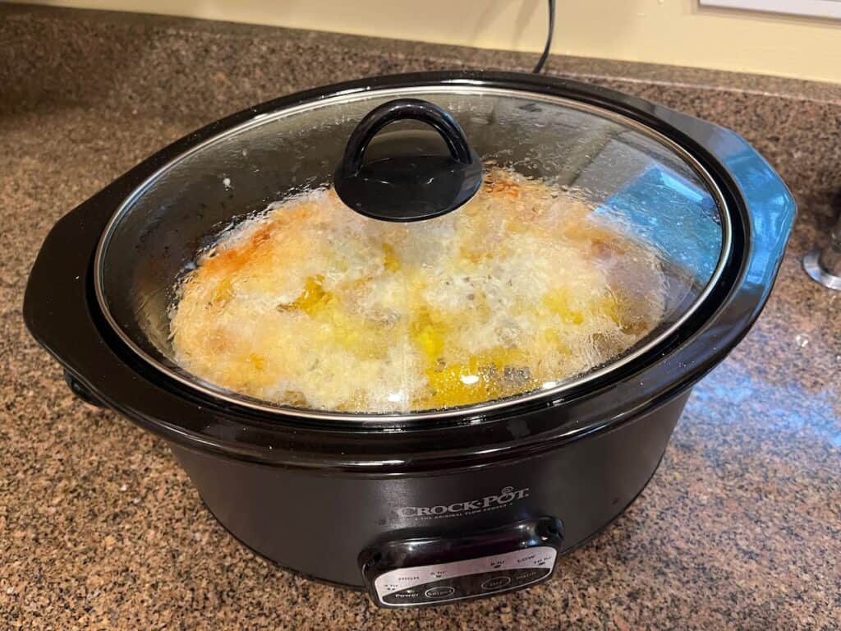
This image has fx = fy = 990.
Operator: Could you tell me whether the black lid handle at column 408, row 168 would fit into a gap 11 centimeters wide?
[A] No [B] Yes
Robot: [B]
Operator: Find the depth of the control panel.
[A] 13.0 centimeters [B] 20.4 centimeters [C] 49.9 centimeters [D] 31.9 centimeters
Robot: [C]
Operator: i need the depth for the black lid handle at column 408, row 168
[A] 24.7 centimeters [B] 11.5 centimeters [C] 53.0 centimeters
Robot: [C]
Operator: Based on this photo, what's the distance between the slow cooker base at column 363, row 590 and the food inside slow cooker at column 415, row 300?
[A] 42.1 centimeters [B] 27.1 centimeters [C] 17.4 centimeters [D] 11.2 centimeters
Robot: [C]
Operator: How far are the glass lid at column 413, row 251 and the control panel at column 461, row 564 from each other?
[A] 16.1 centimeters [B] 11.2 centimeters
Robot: [A]
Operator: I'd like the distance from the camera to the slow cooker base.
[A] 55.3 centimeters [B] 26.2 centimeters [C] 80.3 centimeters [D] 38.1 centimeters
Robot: [A]
